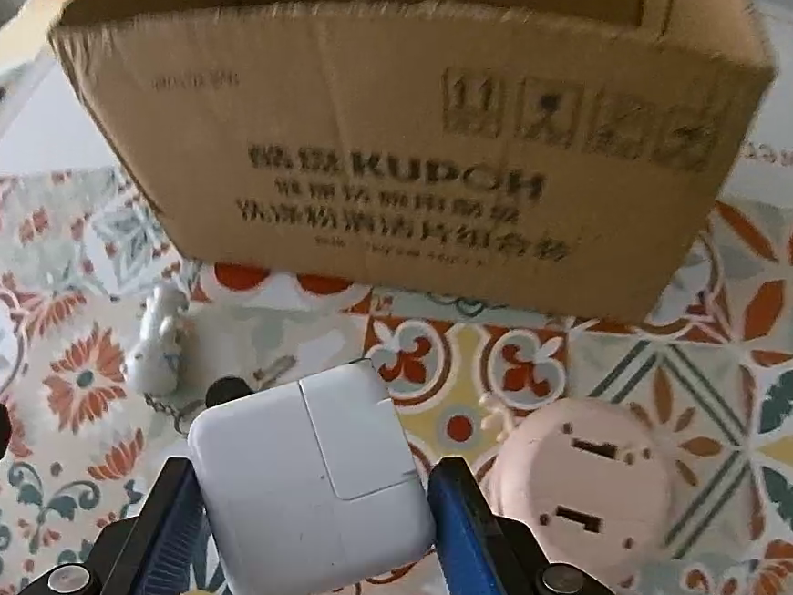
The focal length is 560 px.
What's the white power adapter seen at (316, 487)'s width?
40 millimetres
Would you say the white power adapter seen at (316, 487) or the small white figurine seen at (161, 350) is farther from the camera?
the small white figurine
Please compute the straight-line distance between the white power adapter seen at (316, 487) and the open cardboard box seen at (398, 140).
115 millimetres
